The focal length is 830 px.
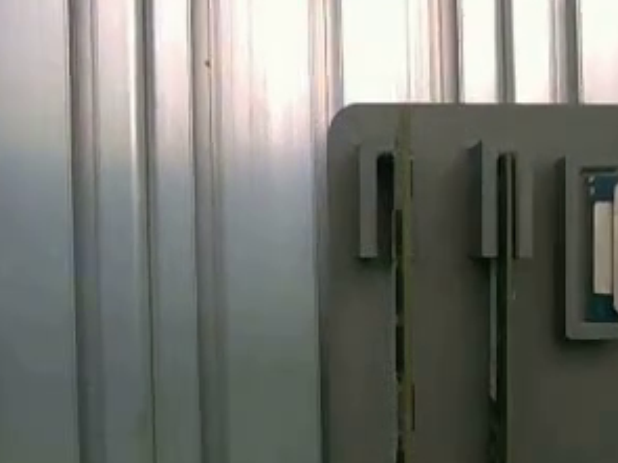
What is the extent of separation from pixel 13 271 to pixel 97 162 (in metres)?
0.045

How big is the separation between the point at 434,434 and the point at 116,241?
121 mm

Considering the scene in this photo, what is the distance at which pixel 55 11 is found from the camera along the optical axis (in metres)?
0.279

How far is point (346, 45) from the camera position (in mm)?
275

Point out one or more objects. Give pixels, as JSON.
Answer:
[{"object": "ram", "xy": [403, 329]}]

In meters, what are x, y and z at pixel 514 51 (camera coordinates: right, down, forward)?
(0.068, -0.060, 0.272)

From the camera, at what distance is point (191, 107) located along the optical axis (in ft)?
0.908

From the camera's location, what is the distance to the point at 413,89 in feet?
0.895

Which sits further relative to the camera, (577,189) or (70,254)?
(70,254)

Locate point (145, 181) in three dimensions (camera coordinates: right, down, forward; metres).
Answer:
(-0.054, -0.016, 0.277)

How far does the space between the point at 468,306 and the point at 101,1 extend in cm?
15.7

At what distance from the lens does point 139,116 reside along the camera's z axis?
278 mm

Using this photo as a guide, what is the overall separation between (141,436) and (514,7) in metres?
0.188

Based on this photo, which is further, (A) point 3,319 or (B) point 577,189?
(A) point 3,319

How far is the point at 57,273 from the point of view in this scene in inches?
10.82

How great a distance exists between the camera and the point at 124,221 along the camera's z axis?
10.85 inches

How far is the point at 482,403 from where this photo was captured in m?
0.260
